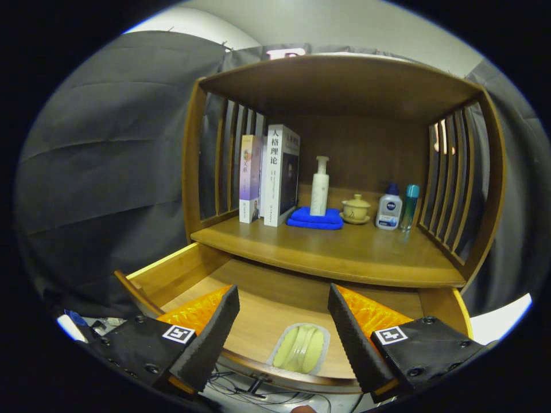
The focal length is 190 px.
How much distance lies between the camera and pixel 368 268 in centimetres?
24.5

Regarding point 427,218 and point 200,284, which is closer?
point 200,284

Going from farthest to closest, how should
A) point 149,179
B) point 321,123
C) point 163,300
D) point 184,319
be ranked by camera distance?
point 149,179 > point 321,123 > point 163,300 > point 184,319

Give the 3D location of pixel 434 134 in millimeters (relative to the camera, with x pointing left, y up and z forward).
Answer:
(-435, 241, 342)

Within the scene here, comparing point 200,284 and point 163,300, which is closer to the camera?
point 163,300

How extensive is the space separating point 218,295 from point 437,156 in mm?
576

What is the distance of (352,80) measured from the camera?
26.8cm

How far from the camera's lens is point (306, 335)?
211 mm

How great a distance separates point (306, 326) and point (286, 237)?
0.199 metres

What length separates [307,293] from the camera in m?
0.314

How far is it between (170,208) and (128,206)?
0.225 meters

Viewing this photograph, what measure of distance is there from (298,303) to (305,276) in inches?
3.59

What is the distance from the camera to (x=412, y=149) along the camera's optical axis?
42.4 centimetres

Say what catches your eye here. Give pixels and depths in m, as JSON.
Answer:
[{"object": "lidded cup", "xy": [356, 208], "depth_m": 0.443}, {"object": "desk", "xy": [331, 255], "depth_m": 0.294}, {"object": "tall bottle", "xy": [320, 186], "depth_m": 0.469}, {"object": "open drawer", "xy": [262, 299], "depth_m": 0.305}, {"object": "blue cloth", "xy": [315, 219], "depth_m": 0.430}, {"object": "books", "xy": [276, 175], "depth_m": 0.411}]

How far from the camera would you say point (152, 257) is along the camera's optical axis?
0.735 meters

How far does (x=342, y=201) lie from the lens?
1.621 feet

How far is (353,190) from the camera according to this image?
0.528 metres

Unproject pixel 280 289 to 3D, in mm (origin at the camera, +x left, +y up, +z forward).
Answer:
(-7, -185, 332)
